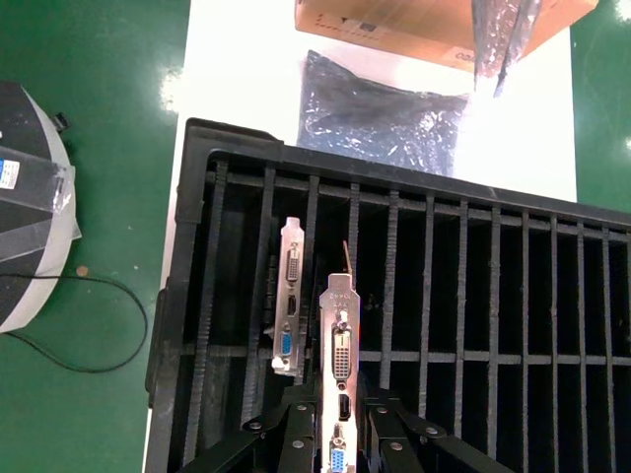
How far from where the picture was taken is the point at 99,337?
0.936m

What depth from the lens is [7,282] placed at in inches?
28.17

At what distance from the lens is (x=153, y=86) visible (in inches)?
40.63

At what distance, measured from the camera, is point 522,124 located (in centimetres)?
57.2

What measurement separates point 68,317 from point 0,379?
18.6 centimetres

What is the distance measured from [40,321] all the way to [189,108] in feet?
2.535

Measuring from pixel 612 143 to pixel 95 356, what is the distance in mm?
2094

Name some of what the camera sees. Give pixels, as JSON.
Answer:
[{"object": "graphics card", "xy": [341, 335]}]

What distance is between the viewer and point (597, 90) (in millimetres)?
1670

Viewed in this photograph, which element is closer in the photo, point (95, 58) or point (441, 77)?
point (441, 77)

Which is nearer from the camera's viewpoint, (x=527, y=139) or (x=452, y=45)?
(x=452, y=45)

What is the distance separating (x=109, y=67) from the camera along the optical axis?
1002 millimetres

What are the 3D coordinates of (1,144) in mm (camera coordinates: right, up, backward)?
(-604, 181, -730)

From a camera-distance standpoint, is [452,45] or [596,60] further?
[596,60]

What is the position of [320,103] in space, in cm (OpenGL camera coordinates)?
(0.4, 16.3, -46.5)

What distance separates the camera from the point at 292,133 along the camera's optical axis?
46.5 centimetres

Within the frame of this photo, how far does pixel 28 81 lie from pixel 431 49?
3.203 feet

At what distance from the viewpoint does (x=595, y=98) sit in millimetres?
1660
